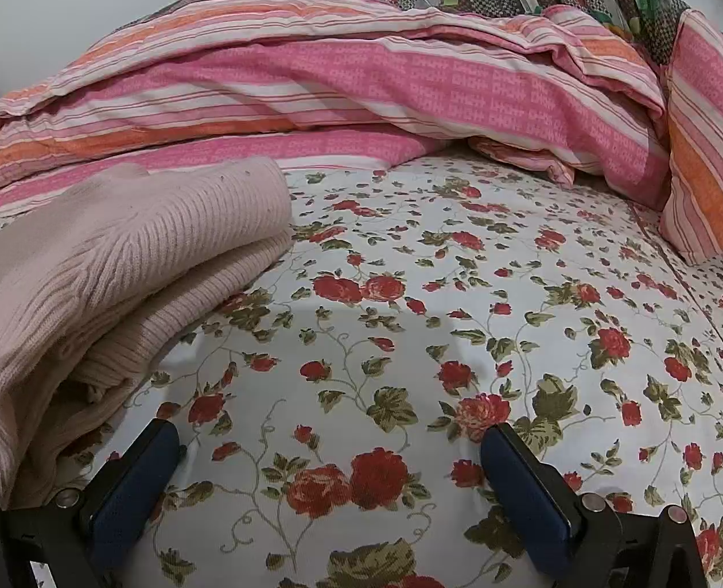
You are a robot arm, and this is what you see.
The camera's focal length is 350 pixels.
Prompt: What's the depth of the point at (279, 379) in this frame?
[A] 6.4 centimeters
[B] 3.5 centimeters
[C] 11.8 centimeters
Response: C

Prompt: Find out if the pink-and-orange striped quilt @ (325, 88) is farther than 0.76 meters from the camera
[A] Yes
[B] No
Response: B

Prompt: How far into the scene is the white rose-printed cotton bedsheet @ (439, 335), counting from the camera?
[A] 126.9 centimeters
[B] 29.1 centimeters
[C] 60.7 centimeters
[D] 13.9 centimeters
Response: D

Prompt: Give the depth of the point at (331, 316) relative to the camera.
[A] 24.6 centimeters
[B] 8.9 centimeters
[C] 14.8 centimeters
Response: C

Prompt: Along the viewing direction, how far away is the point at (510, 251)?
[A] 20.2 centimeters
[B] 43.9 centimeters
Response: A

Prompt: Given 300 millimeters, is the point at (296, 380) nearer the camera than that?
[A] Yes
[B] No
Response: A

